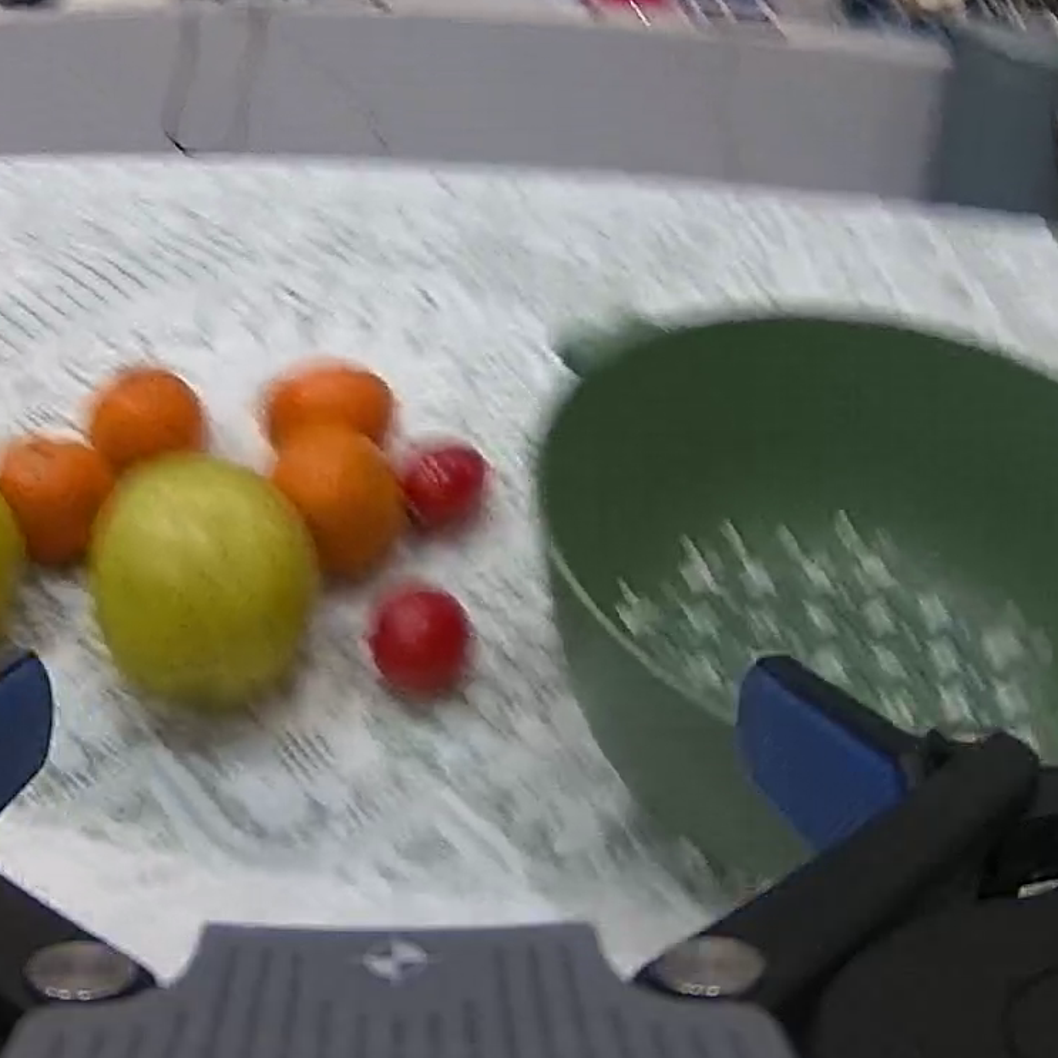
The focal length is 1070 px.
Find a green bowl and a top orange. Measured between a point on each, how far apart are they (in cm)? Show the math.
Green bowl: pixel (916, 514), depth ≈ 33.2 cm
Top orange: pixel (323, 392), depth ≈ 37.0 cm
Gap in the image plane ≈ 20.6 cm
Depth gap = 37.0 - 33.2 = 3.8 cm
Straight-line distance = √(gap in the image plane² + depth gap²) = √(20.6² + 3.8²) = 20.9 cm
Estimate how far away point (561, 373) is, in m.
0.456
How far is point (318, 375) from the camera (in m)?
0.377
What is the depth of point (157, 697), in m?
0.301
